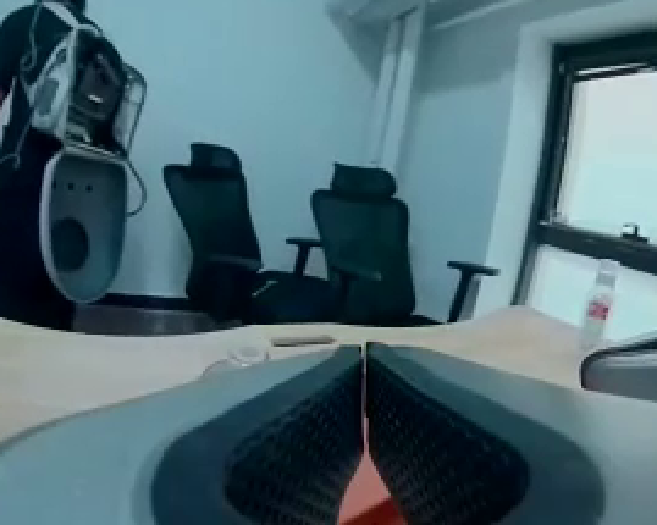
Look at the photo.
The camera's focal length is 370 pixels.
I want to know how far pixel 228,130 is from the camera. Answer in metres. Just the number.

1.96

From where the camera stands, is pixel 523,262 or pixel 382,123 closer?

pixel 523,262

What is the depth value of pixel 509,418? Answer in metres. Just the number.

0.07

